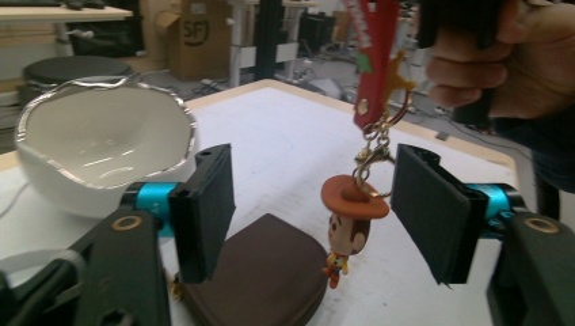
Is it the spot at pixel (181,109) or the spot at pixel (498,27) that's closer to the camera?
spot at pixel (498,27)
How big is the depth gap between the spot at pixel (316,256) and the spot at pixel (475,59) in mm? Digits only.
56
Measure how far the spot at pixel (148,243) and the spot at pixel (475,59) are from each other. (Unit: mm) Digits only.
206
depth from camera for the spot at pixel (92,117)
(Unit: mm) Digits only.
272
